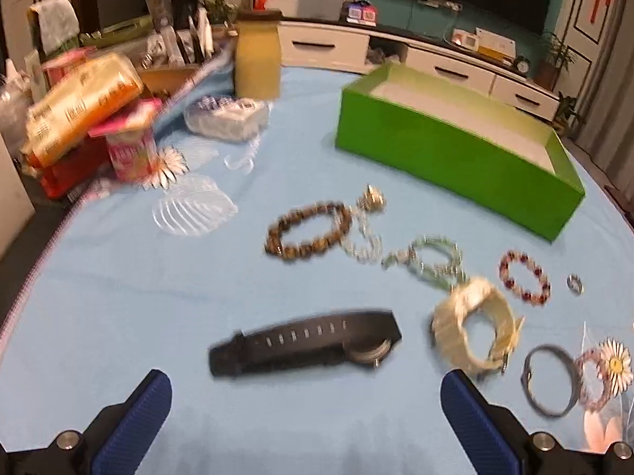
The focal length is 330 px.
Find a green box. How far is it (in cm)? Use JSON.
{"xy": [406, 119], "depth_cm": 28.2}
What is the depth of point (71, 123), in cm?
21.6
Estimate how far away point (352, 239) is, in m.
0.26
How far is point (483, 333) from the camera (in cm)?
21.0
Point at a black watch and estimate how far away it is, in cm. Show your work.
Pixel: (365, 338)
Edge pixels: (211, 348), (400, 336)
Apparent size = √((400 − 211)² + (348 − 336)²) = 189 px
True size ≈ 10.9 cm
Distance from the camera = focal length × true size ÷ apparent size = 330 × 10.9 ÷ 189 = 19.0 cm
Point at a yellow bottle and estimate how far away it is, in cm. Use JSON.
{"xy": [258, 49], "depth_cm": 36.1}
